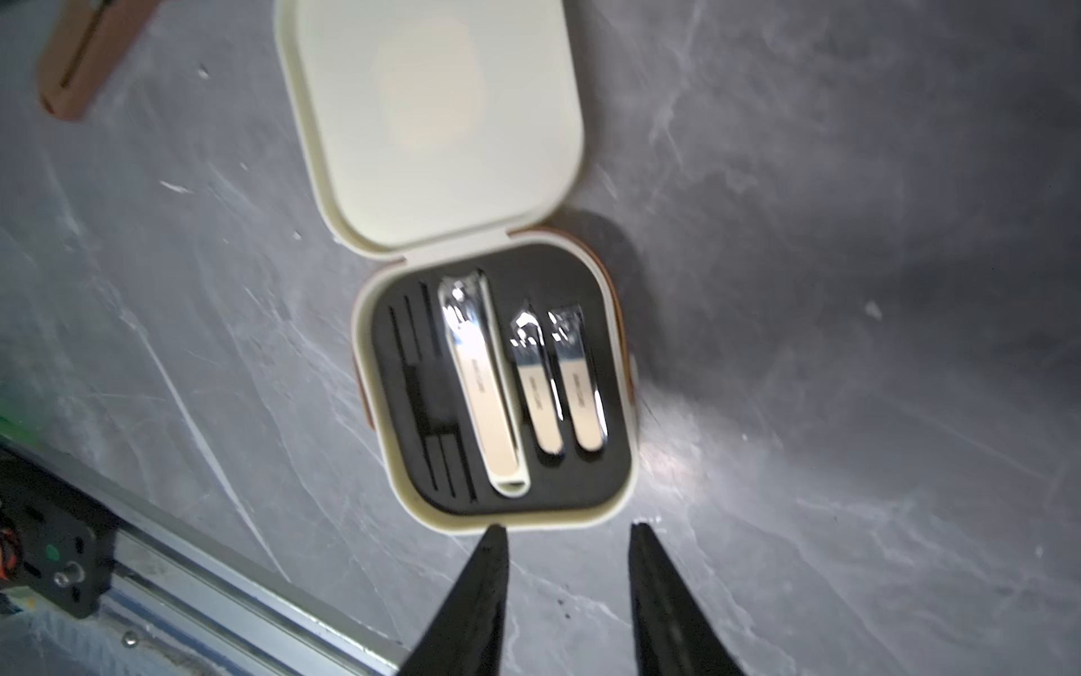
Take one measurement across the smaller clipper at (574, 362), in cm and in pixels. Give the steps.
Actual size ≈ 5.1 cm
Opposite edges: (562, 308), (595, 450)
Apparent size = √((595 - 562)² + (450 - 308)²) = 146 px
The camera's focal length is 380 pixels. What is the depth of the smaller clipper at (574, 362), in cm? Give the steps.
Depth = focal length · actual size / apparent size = 380 · 5.1 / 146 = 13.3 cm
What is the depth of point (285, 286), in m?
0.177
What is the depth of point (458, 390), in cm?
14.9
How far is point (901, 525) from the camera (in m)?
0.142
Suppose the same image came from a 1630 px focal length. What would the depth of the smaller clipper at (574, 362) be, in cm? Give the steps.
Depth = focal length · actual size / apparent size = 1630 · 5.1 / 146 = 56.9 cm
